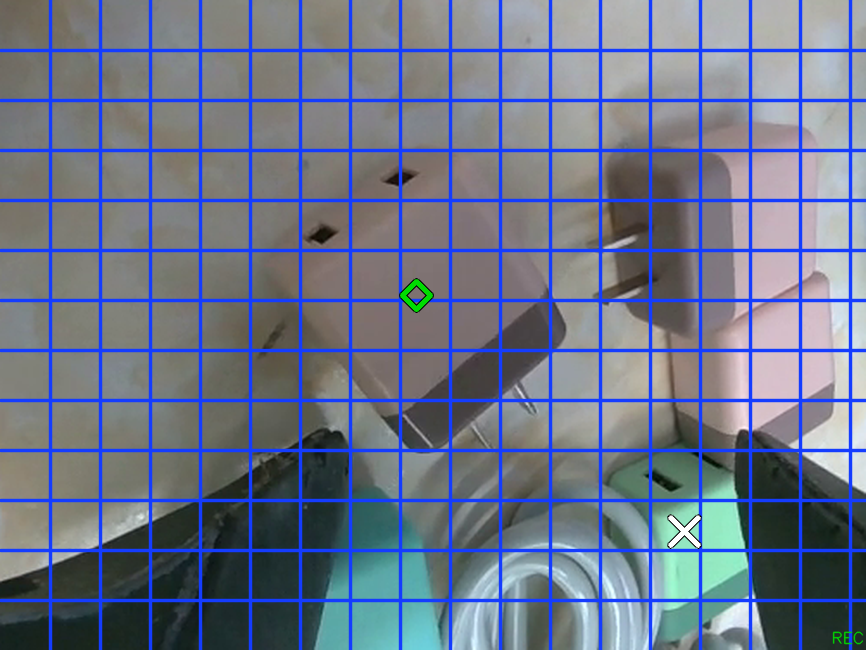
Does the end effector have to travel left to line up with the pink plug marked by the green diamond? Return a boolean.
true
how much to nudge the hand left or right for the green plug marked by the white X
right: 38 mm
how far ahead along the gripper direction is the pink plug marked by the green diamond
roughly 11 mm
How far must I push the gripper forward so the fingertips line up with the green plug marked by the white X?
roughly 8 mm
